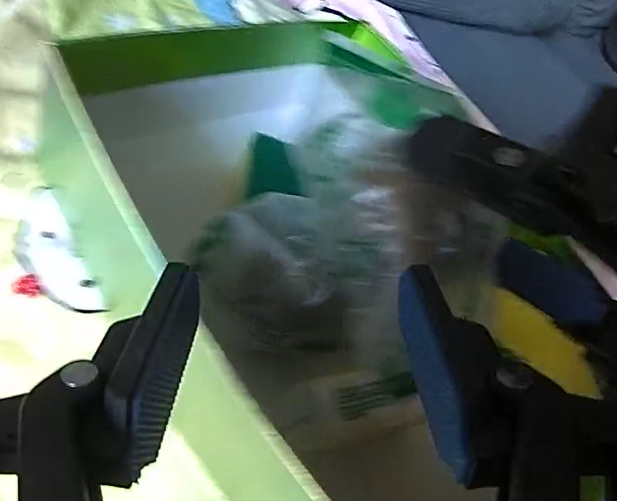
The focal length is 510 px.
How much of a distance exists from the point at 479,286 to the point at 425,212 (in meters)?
0.03

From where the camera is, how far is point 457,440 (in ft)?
0.24

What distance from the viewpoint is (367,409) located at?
164 mm

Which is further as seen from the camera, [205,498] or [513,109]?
[513,109]

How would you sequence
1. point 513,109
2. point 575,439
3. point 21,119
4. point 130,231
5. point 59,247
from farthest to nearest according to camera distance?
point 513,109, point 21,119, point 59,247, point 130,231, point 575,439

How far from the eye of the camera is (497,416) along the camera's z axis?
0.07 m

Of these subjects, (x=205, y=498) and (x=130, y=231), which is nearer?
(x=130, y=231)

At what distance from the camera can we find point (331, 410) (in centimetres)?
15.9

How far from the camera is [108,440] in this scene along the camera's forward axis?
75mm

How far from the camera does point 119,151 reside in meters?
0.24

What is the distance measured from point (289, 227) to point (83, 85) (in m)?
0.11

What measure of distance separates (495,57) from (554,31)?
0.47 m

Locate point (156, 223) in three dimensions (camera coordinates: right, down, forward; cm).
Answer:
(-7.0, -1.1, 22.7)

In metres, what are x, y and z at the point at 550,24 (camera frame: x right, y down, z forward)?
(0.449, -0.394, 0.788)

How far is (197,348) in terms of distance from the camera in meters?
0.14

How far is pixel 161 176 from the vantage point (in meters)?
0.24

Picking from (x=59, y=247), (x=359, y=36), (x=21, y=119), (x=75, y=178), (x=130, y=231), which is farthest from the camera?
(x=359, y=36)

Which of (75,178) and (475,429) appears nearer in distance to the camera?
(475,429)

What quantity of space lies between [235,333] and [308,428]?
46mm

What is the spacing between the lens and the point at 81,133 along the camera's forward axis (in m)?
0.15

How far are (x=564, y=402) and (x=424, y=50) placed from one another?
1.638 feet

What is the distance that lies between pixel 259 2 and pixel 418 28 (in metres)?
0.22

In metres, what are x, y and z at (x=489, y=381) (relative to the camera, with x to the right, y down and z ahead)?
(0.030, 0.023, 0.080)
